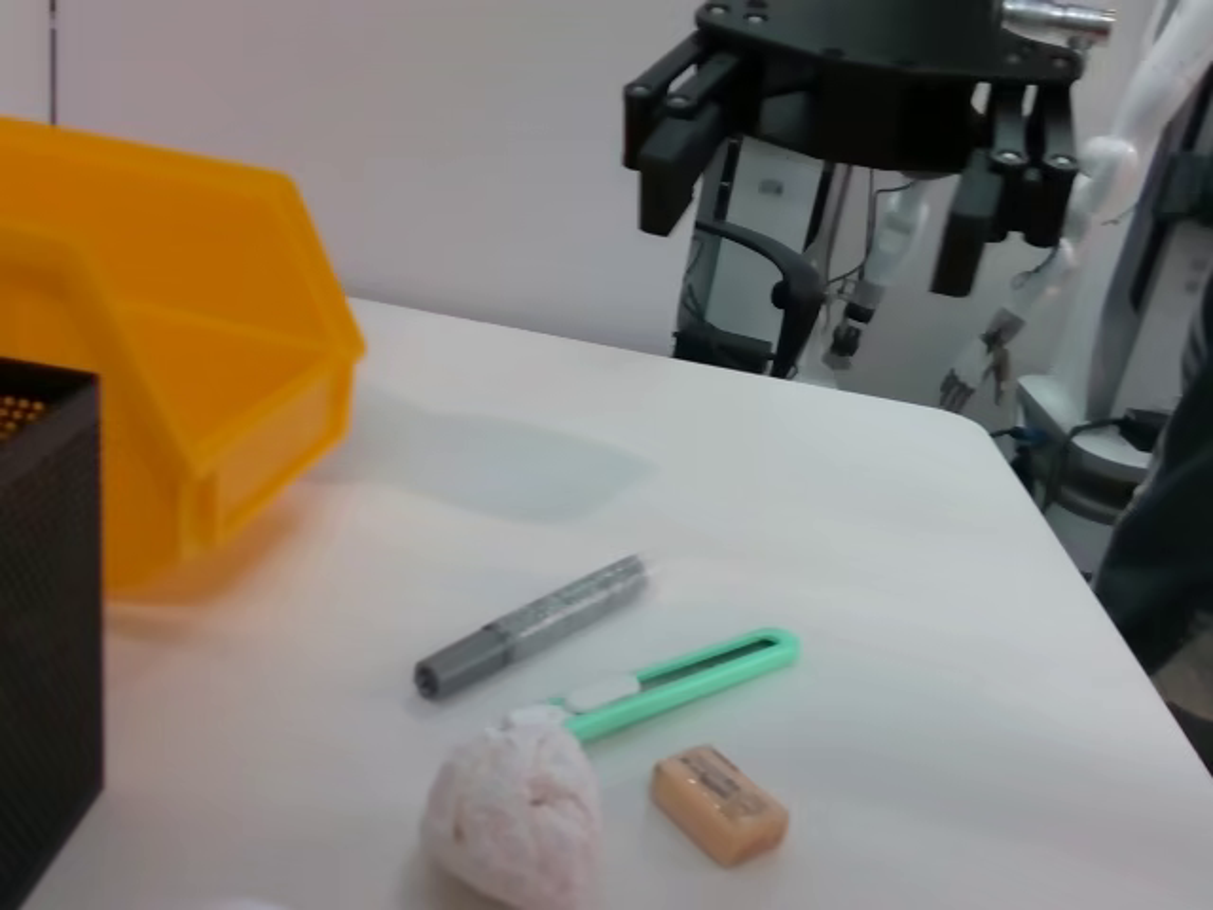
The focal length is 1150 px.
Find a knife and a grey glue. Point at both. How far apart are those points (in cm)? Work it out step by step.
Knife: pixel (683, 685), depth ≈ 35.8 cm
Grey glue: pixel (533, 628), depth ≈ 37.2 cm
Gap in the image plane ≈ 5.0 cm
Depth gap = 37.2 − 35.8 = 1.4 cm
Total distance = √(gap in the image plane² + depth gap²) = √(5.0² + 1.4²) = 5.2 cm
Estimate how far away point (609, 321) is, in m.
0.745
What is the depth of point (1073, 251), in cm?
237.1
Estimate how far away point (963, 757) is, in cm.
36.5
